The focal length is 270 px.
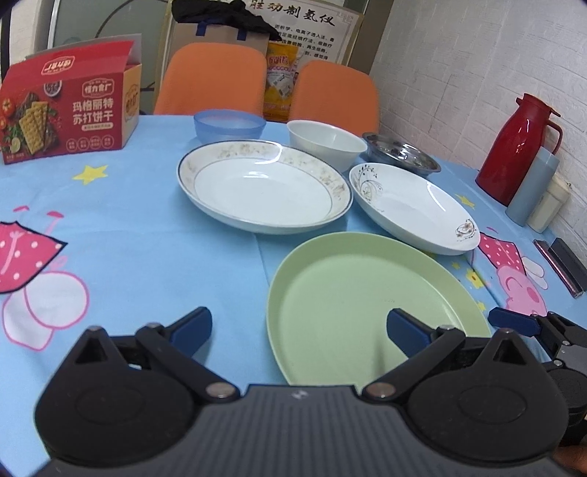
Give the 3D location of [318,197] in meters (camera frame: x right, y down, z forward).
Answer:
(0.016, -0.049, 0.292)

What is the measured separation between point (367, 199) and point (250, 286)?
7.69 inches

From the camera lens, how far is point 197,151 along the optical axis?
26.6 cm

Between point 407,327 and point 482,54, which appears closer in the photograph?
point 407,327

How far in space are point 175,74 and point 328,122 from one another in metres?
0.572

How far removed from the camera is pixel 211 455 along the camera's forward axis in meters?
0.037

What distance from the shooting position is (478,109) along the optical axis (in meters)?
0.675

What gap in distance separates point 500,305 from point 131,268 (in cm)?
34.5

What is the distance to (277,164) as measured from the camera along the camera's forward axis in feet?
1.050

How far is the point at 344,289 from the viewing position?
203mm

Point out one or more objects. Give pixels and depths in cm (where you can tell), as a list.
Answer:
- green plate [371,300]: 20.2 cm
- blue bowl [229,126]
- red cracker box [69,117]
- dark case [565,264]
- steel bowl [399,152]
- white bowl [325,141]

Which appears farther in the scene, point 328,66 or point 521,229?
point 328,66

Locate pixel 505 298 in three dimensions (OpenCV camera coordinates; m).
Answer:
(0.234, 0.063, 0.248)

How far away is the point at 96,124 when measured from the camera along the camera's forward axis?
0.828 feet

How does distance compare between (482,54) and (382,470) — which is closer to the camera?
(382,470)

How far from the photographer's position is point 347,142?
1.274 ft

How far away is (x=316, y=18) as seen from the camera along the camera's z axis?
100.4 cm

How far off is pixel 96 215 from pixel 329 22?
4.597 ft
